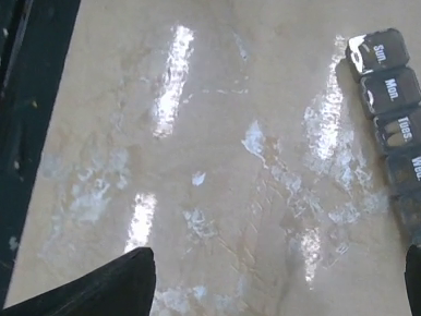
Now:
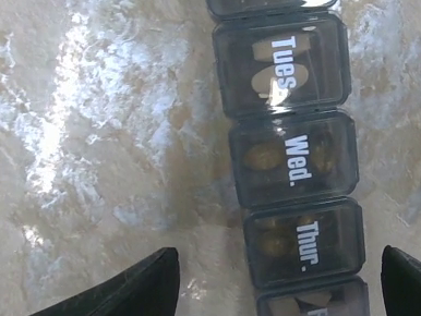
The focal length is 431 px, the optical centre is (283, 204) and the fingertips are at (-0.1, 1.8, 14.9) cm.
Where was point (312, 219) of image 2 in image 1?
out of view
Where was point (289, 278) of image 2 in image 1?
out of view
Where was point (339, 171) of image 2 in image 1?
out of view
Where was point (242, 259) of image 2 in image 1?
[395, 234]
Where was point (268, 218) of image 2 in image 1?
[409, 198]
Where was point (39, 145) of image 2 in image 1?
[292, 186]
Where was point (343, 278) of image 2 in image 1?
out of view
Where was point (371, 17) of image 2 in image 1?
out of view
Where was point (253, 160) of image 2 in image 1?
[398, 171]
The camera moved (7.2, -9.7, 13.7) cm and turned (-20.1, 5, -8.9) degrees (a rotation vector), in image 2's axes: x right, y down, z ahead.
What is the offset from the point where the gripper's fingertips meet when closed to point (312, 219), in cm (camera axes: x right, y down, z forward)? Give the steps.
In image 1: out of view, so can't triangulate
Depth by eye ≈ 13.9 cm
Right of the camera = (x − centre x) × depth ÷ focal length = (312 − 283) × 13.9 ÷ 431 = 0.9 cm
Down from the camera = (y − centre y) × depth ÷ focal length = (219 − 204) × 13.9 ÷ 431 = 0.5 cm
Offset = (right, down, depth) − fingertips = (0.9, 0.5, 13.9) − (-0.1, 1.8, 14.9) = (1.0, -1.3, -1.0) cm
Would the fingertips close on that exact spot? maybe
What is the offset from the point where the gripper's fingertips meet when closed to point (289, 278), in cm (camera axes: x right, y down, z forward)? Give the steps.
In image 1: out of view, so can't triangulate
Depth by eye ≈ 14.4 cm
Right of the camera = (x − centre x) × depth ÷ focal length = (289 − 283) × 14.4 ÷ 431 = 0.2 cm
Down from the camera = (y − centre y) × depth ÷ focal length = (278 − 204) × 14.4 ÷ 431 = 2.5 cm
Offset = (right, down, depth) − fingertips = (0.2, 2.5, 14.4) − (-0.1, 1.8, 14.9) = (0.3, 0.7, -0.5) cm
Would the fingertips close on that exact spot? yes
